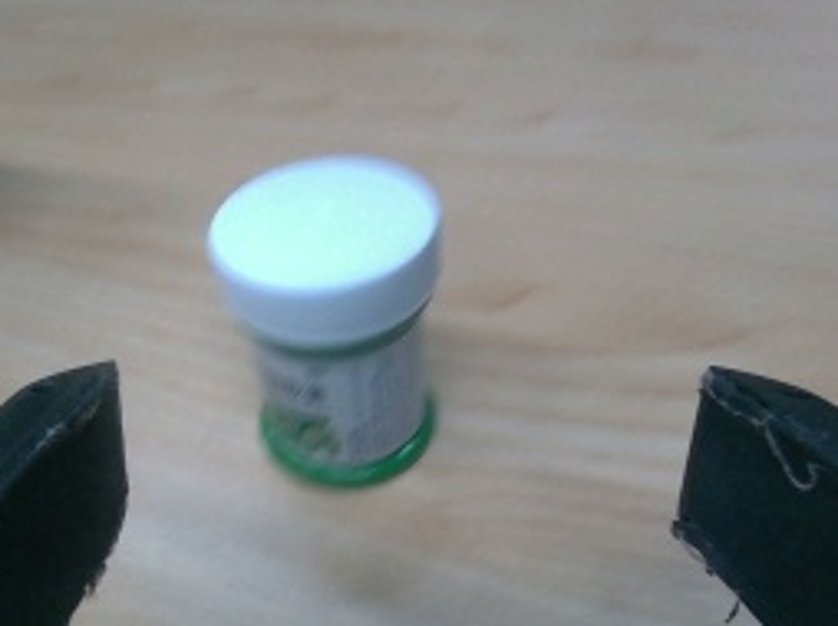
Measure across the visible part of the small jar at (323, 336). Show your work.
True size ≈ 6.5 cm
Edge pixels: (323, 159), (323, 482)
Size in the image = 482 - 159 = 323 px
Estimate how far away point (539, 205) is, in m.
0.22
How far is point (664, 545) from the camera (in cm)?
13.5
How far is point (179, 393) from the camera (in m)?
0.18
